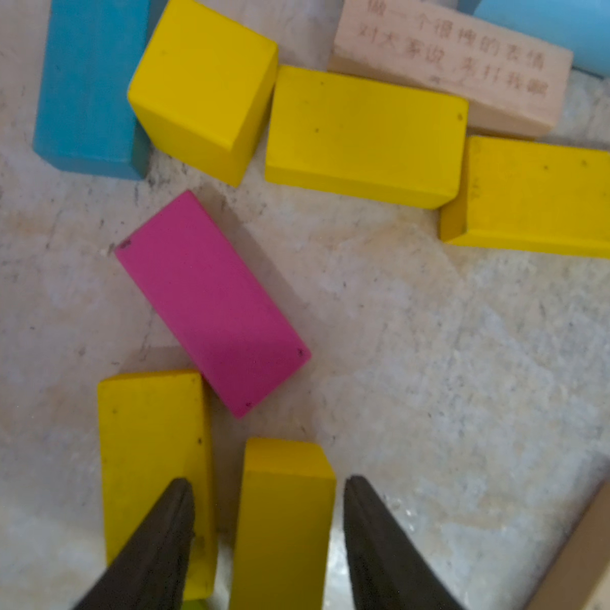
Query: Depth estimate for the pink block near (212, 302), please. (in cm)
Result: 9.9
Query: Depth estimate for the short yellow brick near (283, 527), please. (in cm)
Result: 8.9
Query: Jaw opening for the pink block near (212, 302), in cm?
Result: 2.8
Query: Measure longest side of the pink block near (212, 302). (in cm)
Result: 5.9
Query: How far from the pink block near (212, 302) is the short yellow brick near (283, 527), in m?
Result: 0.059
